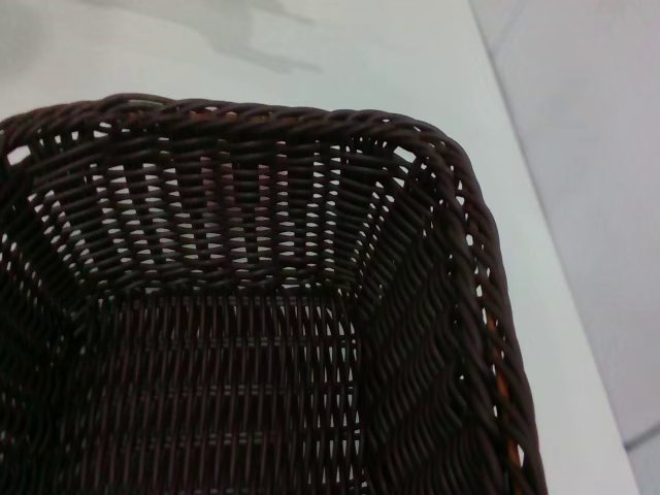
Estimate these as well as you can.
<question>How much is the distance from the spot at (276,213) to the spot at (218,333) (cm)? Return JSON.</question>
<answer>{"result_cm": 8.3}</answer>
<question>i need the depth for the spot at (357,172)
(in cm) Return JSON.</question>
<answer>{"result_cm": 33.3}</answer>
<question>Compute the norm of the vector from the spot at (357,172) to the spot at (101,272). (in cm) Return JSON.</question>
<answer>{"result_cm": 15.8}</answer>
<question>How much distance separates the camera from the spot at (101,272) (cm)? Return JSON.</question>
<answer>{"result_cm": 36.0}</answer>
